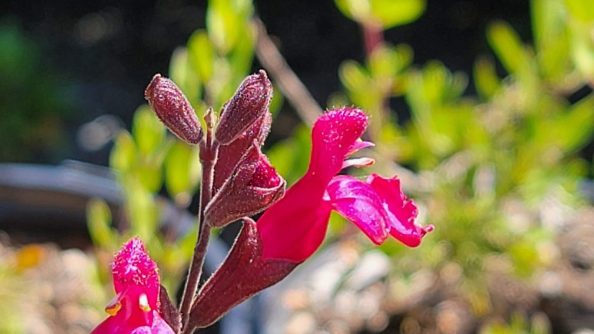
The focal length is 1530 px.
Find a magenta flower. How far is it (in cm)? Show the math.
Pixel: (311, 217)
Edges: (191, 316), (368, 144)
Apparent size = sqrt((368 - 191)^2 + (316 - 144)^2) = 247 px
Real size: about 3.0 cm
Distance from the camera = focal length * real size / apparent size = 1530 * 3.0 / 247 = 18.6 cm
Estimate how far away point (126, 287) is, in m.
0.183
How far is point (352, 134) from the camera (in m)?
0.194
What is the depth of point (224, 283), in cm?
18.1
